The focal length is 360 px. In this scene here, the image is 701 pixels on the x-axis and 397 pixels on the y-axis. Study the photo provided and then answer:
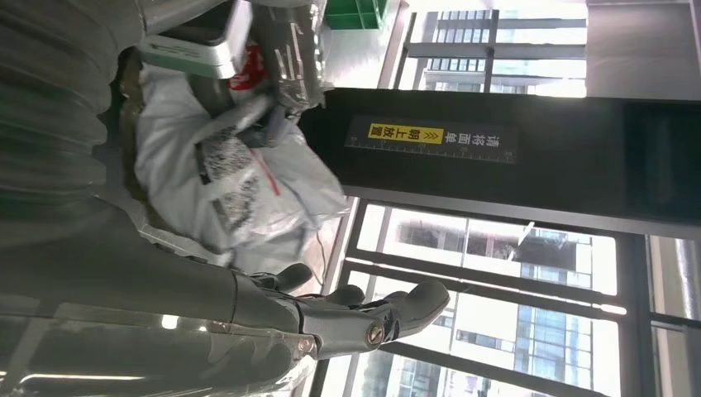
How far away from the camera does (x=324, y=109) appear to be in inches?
18.07

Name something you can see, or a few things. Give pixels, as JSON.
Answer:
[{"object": "package", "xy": [240, 190]}]
